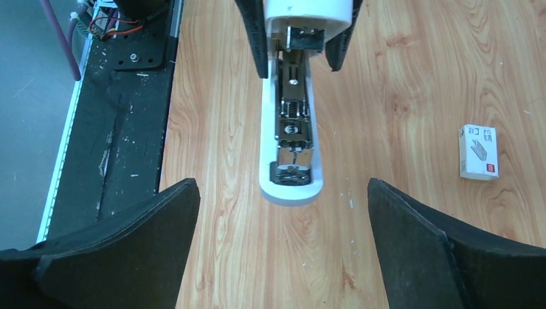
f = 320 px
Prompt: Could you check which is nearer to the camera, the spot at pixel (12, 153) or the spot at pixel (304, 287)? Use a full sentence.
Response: From the camera's viewpoint, the closer of the spot at pixel (12, 153) and the spot at pixel (304, 287) is the spot at pixel (304, 287).

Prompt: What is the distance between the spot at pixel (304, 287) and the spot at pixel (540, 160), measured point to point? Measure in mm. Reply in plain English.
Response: Straight-line distance, the spot at pixel (304, 287) to the spot at pixel (540, 160): 276mm.

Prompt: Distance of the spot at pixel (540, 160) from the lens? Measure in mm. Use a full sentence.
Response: The camera's distance to the spot at pixel (540, 160) comes out to 317mm.

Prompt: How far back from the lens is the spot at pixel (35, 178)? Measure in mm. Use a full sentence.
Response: The spot at pixel (35, 178) sits 379mm from the camera.

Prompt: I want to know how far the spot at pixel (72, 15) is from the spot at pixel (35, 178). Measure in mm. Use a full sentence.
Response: The actual distance between the spot at pixel (72, 15) and the spot at pixel (35, 178) is close to 231mm.

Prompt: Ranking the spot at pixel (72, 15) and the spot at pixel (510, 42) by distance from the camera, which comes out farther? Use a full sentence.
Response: Checking the spot at pixel (72, 15) against the spot at pixel (510, 42), the farther from the camera turns out to be the spot at pixel (72, 15).

